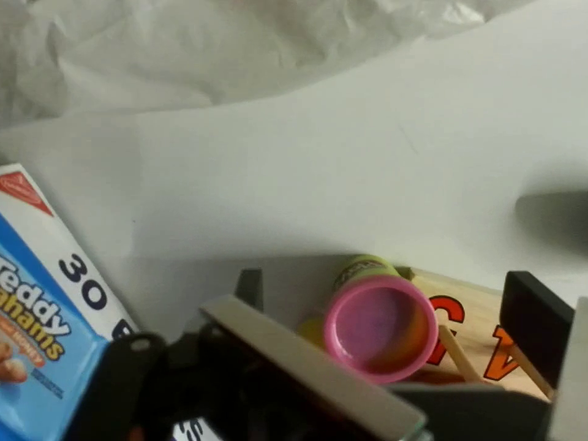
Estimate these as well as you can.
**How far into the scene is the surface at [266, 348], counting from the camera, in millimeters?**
95

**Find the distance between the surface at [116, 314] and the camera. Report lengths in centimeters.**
23.8

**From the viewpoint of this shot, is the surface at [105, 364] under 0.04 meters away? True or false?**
false

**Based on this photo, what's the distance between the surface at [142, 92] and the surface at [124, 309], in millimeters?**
141

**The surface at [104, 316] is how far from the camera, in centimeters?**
22.8

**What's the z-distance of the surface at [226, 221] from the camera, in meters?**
0.239

